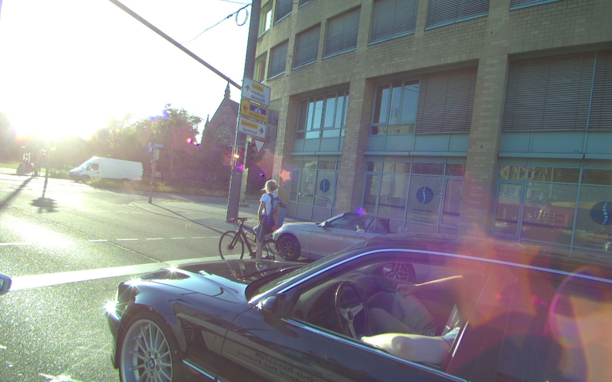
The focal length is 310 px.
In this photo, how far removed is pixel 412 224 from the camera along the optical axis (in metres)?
13.1

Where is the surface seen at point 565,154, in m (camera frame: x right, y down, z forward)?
(8.22, -1.38, 9.99)

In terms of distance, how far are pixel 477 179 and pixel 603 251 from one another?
402 centimetres

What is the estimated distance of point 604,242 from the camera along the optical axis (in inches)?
377

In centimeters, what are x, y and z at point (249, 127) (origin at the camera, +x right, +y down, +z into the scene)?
(-246, -297, 1343)

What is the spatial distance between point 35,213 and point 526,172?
55.6 ft

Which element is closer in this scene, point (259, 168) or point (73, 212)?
point (73, 212)

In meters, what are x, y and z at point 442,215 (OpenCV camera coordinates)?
(5.32, 0.60, 12.38)

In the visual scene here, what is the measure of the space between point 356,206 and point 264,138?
5.14m

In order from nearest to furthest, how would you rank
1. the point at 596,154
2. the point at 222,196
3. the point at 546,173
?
1. the point at 596,154
2. the point at 546,173
3. the point at 222,196

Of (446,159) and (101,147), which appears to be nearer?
(446,159)

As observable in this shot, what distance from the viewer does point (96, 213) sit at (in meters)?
11.6

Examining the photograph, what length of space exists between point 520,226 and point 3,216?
1561cm

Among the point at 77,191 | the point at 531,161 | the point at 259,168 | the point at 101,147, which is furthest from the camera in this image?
the point at 101,147

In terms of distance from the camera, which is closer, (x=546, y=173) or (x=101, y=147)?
(x=546, y=173)

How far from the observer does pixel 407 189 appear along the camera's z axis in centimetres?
1321

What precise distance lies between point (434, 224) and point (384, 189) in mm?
2654

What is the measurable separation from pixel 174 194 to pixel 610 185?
31122 millimetres

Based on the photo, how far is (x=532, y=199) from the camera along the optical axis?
1068 cm

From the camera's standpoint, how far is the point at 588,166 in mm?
9864

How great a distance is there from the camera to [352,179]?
1440 cm

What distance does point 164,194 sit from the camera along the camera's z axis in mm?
28846

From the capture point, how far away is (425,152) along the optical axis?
498 inches
